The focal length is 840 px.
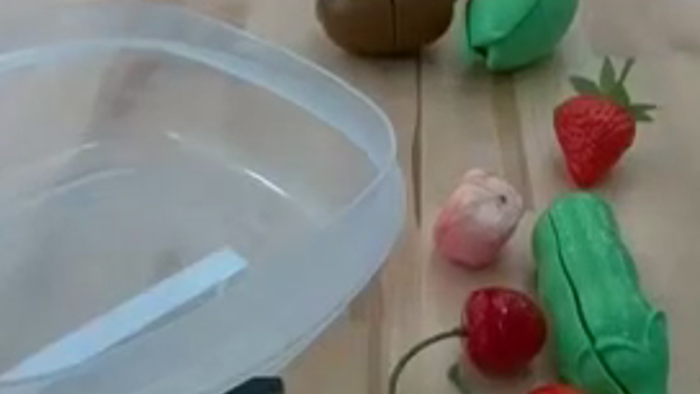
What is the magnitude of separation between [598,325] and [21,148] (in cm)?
22.1

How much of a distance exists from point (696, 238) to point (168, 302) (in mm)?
175

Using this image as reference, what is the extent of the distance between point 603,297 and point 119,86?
21.0cm

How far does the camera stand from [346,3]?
370mm

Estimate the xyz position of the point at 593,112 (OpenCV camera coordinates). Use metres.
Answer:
(0.090, -0.031, 0.304)

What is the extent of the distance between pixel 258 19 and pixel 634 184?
0.659 ft

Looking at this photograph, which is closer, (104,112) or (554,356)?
(554,356)

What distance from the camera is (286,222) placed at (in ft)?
0.945

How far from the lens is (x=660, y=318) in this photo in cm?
22.1

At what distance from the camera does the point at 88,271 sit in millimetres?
269

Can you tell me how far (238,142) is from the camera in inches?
12.86

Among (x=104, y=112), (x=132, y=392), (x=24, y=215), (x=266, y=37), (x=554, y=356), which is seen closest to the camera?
(x=132, y=392)

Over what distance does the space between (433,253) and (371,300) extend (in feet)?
0.100

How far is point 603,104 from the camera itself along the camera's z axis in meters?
0.307

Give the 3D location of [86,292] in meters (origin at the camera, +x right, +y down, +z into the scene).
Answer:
(-0.079, 0.029, 0.261)

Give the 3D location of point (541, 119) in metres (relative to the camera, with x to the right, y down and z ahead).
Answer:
(0.080, -0.032, 0.341)

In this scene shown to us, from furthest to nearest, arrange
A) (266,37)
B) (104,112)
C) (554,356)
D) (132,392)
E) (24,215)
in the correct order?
(266,37) → (104,112) → (24,215) → (554,356) → (132,392)

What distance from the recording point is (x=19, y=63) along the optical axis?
0.317 m

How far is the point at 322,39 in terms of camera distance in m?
0.399

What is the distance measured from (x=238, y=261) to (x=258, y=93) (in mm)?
70

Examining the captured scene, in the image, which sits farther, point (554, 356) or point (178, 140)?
point (178, 140)

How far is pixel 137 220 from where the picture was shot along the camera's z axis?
0.949 feet
